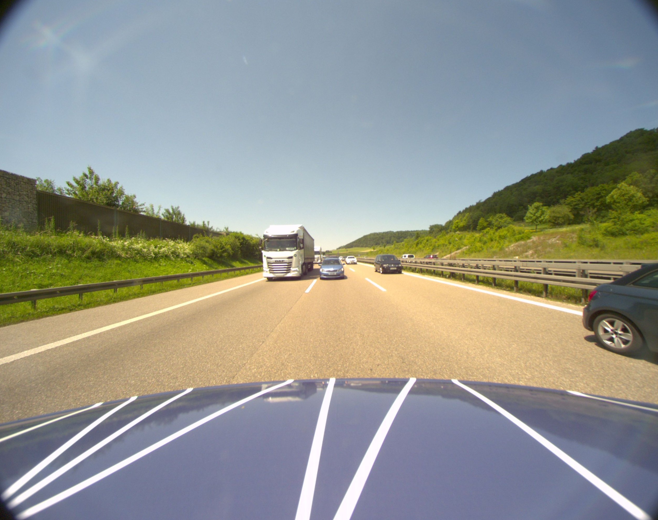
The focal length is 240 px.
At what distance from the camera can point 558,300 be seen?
423 cm

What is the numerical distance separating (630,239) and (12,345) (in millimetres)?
44698

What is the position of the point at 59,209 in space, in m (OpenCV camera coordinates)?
(-16.02, -3.01, 14.41)

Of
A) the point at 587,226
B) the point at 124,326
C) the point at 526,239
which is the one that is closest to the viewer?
the point at 124,326

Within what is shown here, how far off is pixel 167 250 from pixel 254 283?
9219 mm

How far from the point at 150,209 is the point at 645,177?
11255cm

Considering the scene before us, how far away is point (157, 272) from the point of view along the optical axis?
16587 millimetres

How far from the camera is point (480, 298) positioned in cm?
851

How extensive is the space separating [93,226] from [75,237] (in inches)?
120

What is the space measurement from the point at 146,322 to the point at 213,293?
17.6 ft

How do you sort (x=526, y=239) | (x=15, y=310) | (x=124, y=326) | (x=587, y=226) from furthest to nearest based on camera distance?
1. (x=526, y=239)
2. (x=587, y=226)
3. (x=15, y=310)
4. (x=124, y=326)

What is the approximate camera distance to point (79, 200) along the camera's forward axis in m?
18.3

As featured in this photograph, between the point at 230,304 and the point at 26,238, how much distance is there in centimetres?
1123

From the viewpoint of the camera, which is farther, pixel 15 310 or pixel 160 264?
pixel 160 264

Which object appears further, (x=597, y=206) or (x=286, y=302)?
(x=597, y=206)

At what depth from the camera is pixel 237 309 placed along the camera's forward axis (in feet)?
26.2

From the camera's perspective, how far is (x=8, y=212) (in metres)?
11.9

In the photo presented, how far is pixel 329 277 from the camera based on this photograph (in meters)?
15.6

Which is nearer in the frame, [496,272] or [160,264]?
[496,272]

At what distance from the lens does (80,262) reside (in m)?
12.7

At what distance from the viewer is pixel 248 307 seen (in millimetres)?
8254

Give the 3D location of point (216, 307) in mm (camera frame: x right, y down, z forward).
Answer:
(-3913, 1652, 8355)

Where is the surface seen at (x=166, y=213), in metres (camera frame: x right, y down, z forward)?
(-20.42, -5.79, 30.28)
